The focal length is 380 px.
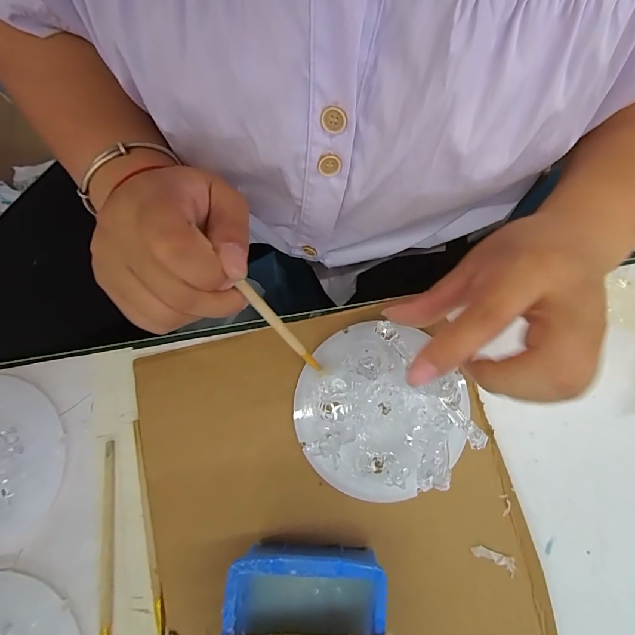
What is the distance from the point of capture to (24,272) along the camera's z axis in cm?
35.4

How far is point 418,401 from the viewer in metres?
0.261

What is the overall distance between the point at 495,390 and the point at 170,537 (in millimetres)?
259

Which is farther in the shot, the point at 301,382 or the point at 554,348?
the point at 301,382

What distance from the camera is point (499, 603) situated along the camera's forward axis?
26.4 cm

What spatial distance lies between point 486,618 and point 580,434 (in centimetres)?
14.9

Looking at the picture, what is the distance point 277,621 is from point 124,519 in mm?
138

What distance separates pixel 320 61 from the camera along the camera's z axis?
17.7cm

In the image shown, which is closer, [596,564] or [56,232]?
[596,564]

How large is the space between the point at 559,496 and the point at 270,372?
0.239 m

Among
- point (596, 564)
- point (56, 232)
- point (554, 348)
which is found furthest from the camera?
point (56, 232)

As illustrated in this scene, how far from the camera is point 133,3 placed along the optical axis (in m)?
0.172

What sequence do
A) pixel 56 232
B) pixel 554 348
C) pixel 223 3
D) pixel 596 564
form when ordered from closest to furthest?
pixel 554 348, pixel 223 3, pixel 596 564, pixel 56 232

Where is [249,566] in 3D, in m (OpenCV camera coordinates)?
(-0.040, 0.150, 0.237)

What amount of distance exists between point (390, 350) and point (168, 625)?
251mm

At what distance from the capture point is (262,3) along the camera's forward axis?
0.531 feet

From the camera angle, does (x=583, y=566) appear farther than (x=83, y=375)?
No

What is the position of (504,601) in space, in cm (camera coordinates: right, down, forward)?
(13.4, 20.1, 26.4)

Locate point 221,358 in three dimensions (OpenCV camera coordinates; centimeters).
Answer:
(-7.5, 3.3, 31.4)

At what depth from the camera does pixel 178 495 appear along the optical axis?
29.6cm

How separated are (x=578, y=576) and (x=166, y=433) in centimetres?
32.3

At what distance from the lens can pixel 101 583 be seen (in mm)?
296

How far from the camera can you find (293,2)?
162 millimetres
